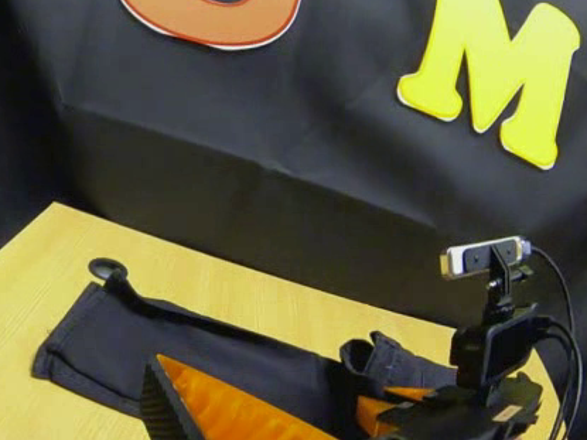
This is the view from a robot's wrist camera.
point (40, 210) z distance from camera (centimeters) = 68.0
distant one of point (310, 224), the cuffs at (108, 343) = point (310, 224)
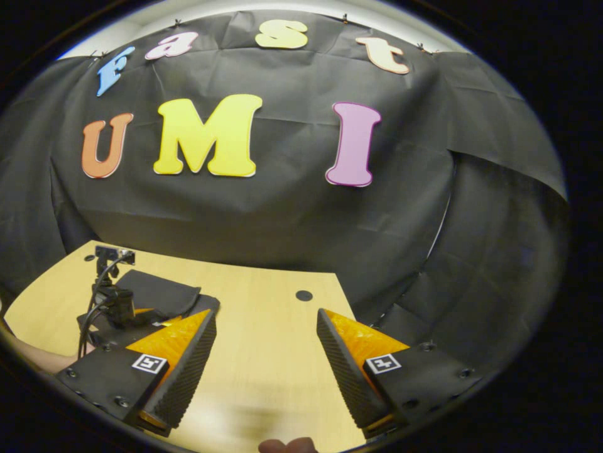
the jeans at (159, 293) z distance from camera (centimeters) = 43.5
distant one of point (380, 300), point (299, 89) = point (380, 300)
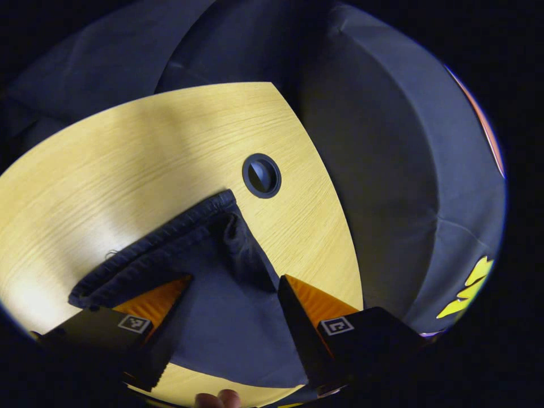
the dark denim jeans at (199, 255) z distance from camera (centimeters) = 14.0
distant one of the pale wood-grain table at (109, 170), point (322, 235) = point (322, 235)
